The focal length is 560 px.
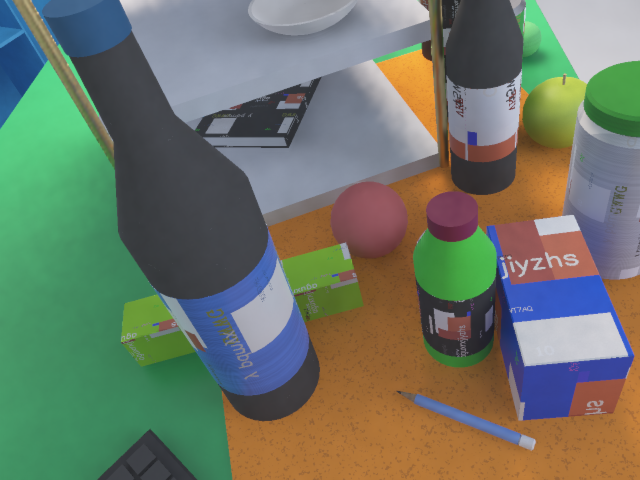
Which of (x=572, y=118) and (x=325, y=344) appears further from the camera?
(x=572, y=118)

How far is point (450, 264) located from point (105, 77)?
0.706ft

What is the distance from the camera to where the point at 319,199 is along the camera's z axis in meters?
0.553

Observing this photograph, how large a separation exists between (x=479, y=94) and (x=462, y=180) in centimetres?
9.8

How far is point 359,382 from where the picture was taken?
16.58 inches

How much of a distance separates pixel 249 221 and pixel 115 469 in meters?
0.226

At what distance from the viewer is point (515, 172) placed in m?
0.534

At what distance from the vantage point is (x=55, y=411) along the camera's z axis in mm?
460

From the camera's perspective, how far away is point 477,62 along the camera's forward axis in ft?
1.413

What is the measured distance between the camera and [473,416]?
1.243 ft

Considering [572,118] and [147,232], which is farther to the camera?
[572,118]

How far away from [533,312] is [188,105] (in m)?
0.299

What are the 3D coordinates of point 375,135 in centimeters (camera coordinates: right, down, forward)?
(5.9, -11.1, 59.5)

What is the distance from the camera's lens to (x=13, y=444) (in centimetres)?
44.7

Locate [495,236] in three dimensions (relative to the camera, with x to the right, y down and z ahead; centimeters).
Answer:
(12.4, -0.2, 39.6)

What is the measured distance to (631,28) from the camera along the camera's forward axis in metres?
1.949

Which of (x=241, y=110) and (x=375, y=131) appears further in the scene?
(x=241, y=110)

